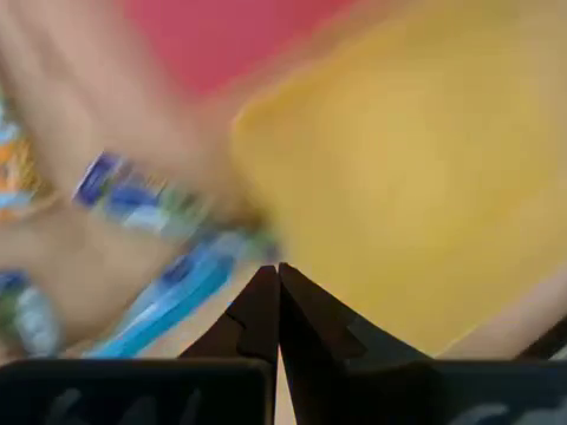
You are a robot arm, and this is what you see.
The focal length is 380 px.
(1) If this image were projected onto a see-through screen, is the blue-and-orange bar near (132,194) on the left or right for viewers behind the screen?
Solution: right
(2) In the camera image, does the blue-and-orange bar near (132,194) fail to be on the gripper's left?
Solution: no
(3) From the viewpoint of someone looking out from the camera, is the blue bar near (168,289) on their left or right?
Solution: left
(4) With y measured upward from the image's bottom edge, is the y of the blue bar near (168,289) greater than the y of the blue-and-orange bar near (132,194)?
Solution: no
